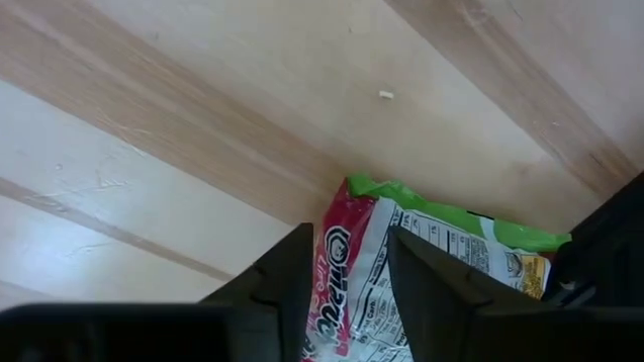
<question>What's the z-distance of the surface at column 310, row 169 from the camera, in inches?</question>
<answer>about 5 in</answer>
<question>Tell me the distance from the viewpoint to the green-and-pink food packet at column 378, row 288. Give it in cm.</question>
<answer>about 12 cm</answer>
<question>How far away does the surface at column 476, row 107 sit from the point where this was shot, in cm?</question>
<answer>about 13 cm</answer>
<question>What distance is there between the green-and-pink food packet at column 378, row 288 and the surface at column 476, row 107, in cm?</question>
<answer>about 8 cm</answer>
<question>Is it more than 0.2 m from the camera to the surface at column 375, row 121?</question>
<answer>no</answer>
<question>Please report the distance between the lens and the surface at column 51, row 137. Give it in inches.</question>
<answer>about 4 in</answer>
